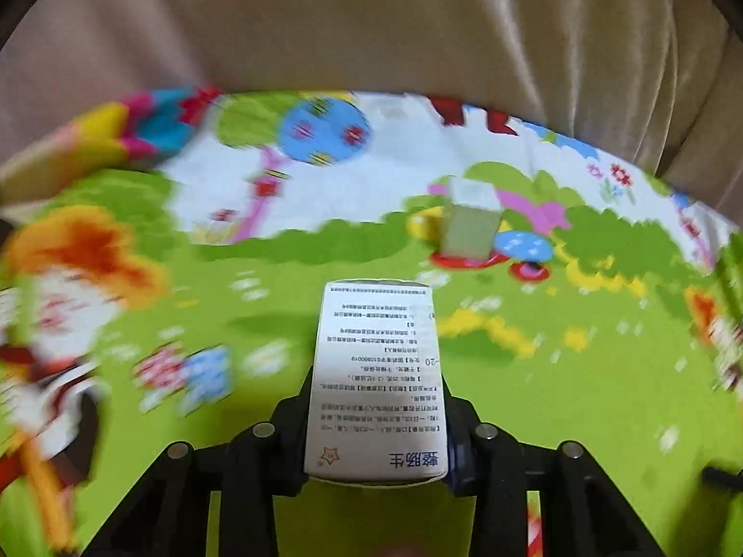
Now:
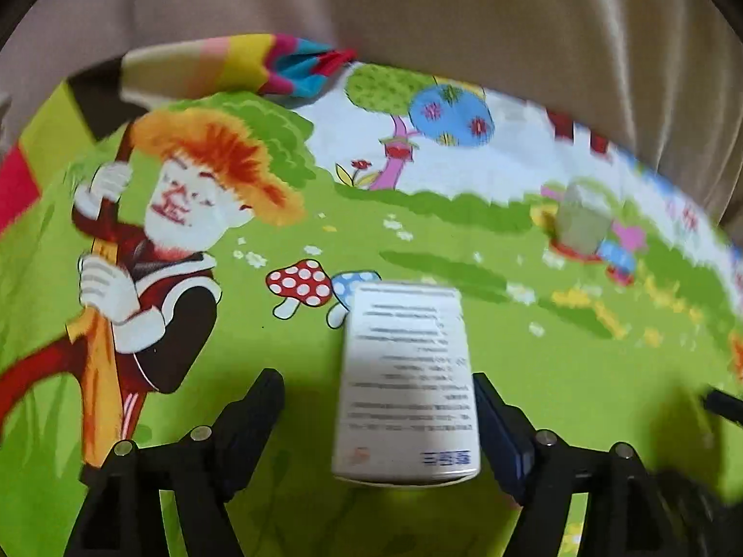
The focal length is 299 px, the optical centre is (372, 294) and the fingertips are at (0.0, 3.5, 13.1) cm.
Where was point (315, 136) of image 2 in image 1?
[176, 197]
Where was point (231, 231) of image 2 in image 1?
[104, 327]
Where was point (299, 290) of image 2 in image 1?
[157, 380]
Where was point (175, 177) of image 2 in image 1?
[50, 290]
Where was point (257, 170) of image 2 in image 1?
[118, 256]
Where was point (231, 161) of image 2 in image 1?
[93, 255]
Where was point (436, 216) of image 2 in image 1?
[296, 260]
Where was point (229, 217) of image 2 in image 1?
[101, 314]
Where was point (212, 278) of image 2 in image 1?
[100, 376]
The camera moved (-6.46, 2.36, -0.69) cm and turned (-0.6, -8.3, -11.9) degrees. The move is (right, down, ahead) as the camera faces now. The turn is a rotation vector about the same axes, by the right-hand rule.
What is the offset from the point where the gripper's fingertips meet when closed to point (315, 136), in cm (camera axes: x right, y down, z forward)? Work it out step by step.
Match in image 1: (176, 197)
Lens distortion: too large to triangulate
Estimated depth ≈ 24.2 cm
Right of the camera ≈ -5.2 cm
Down from the camera ≈ -14.4 cm
Offset = (right, down, depth) - fingertips = (-5.2, -14.4, 24.2) - (0.0, 3.5, 13.1) = (-5.2, -17.9, 11.1) cm
Would closing now pinch that exact spot? no
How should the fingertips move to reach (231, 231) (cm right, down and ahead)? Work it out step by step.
Match in image 1: (104, 327)
Lens distortion: too large to triangulate
Estimated depth ≈ 16.0 cm
Right of the camera ≈ -8.3 cm
Down from the camera ≈ -3.7 cm
Offset = (right, down, depth) - fingertips = (-8.3, -3.7, 16.0) - (0.0, 3.5, 13.1) = (-8.3, -7.2, 2.9) cm
Would closing now pinch that exact spot? no
